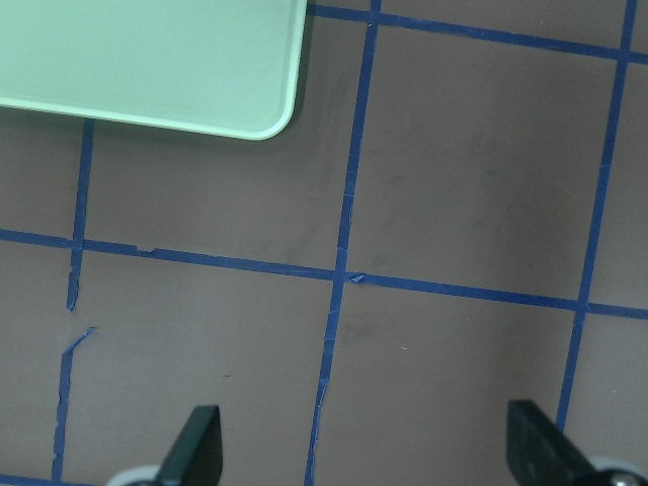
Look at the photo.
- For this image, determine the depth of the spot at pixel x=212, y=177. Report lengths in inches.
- Approx. 17.2 in
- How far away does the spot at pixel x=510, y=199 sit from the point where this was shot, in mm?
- Approx. 448 mm
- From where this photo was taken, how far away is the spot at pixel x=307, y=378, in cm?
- Approx. 46.3 cm
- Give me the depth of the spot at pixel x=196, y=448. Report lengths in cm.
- Approx. 12.0 cm
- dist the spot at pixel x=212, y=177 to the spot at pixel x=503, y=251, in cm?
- Approx. 28.6 cm
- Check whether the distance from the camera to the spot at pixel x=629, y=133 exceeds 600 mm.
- No
